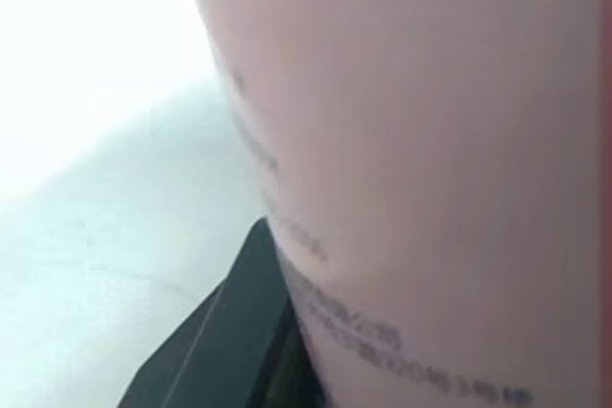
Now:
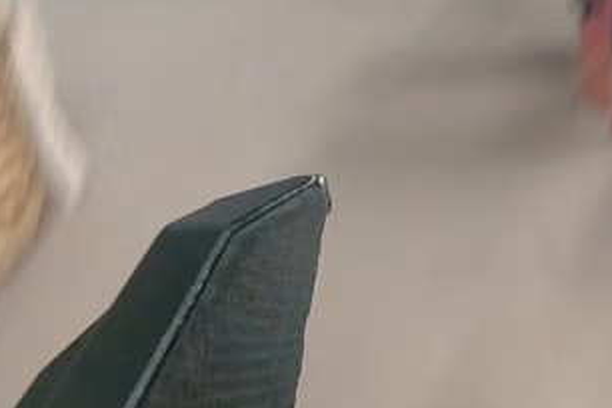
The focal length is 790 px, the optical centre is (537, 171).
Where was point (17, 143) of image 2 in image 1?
out of view
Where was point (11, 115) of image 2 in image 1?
out of view
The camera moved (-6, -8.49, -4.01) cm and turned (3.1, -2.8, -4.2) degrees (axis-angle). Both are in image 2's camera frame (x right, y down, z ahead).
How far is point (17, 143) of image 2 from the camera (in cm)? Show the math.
In image 1: out of view, so can't triangulate
Depth by eye ≈ 30.2 cm
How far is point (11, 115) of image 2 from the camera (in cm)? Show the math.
In image 1: out of view, so can't triangulate
Depth by eye ≈ 29.5 cm
